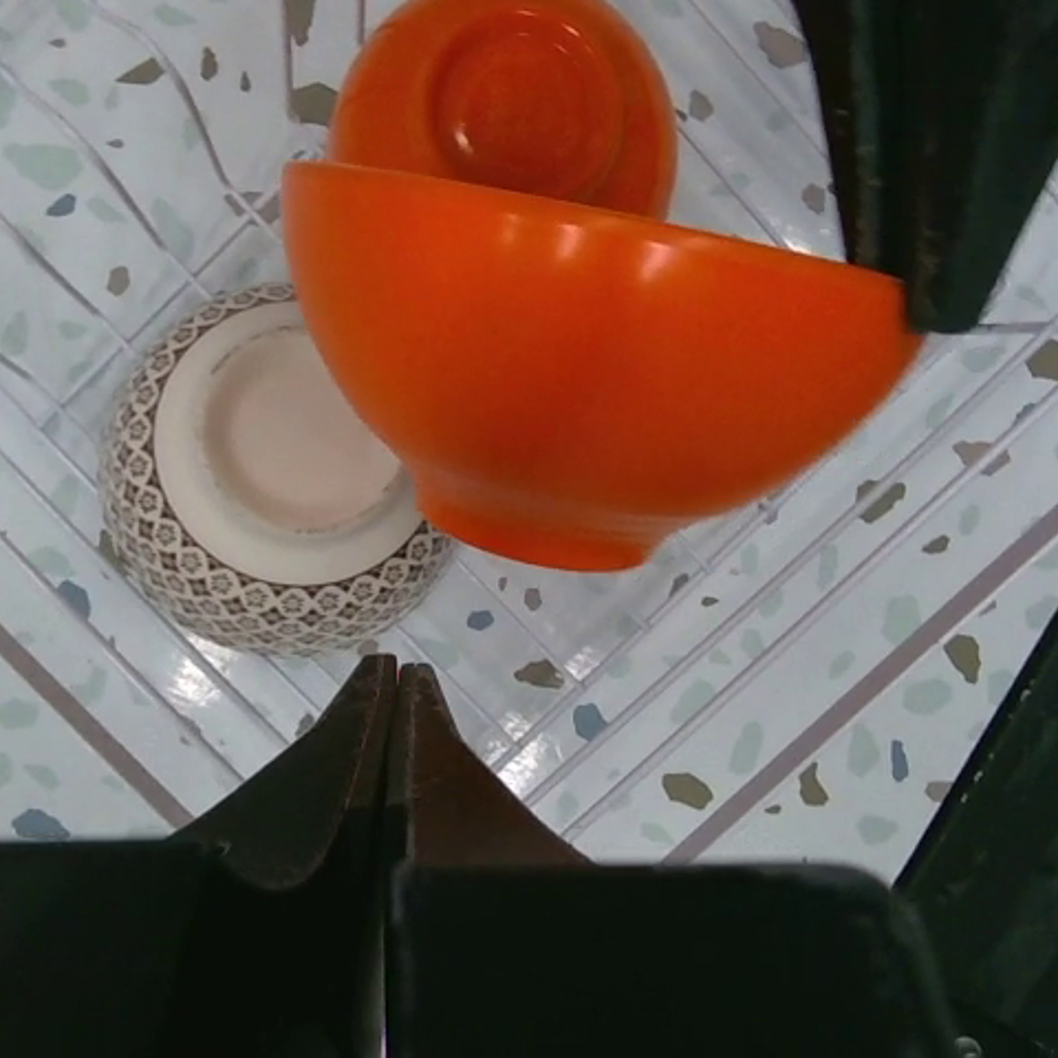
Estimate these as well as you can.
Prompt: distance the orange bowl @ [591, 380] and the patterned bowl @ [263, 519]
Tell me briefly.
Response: It comes to 11.9 cm.

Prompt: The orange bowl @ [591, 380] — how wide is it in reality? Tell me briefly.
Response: I'd put it at 7.8 cm.

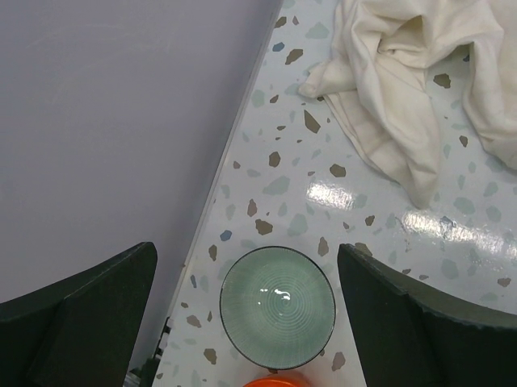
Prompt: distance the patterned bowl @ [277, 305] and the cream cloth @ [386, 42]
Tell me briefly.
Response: It comes to 30.5 cm.

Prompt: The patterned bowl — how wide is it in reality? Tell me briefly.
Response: I'd put it at 11.1 cm.

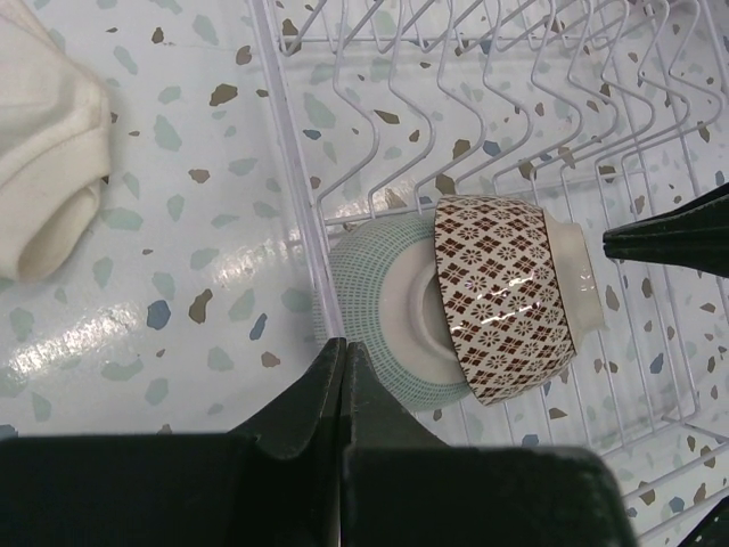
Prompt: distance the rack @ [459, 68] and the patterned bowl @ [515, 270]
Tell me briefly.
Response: It comes to 19.6 cm.

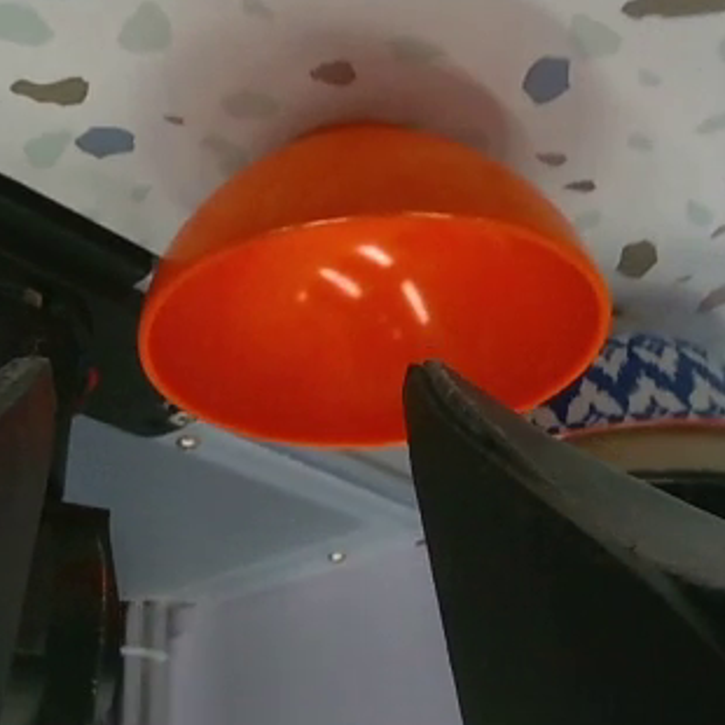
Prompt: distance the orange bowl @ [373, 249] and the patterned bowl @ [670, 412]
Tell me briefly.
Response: It comes to 9.6 cm.

